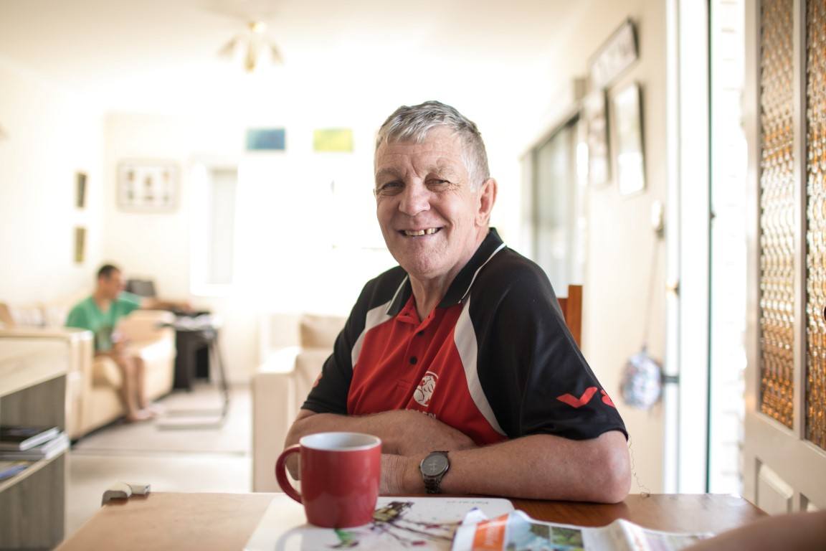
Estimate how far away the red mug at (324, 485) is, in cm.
66.2
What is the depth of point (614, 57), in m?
3.21
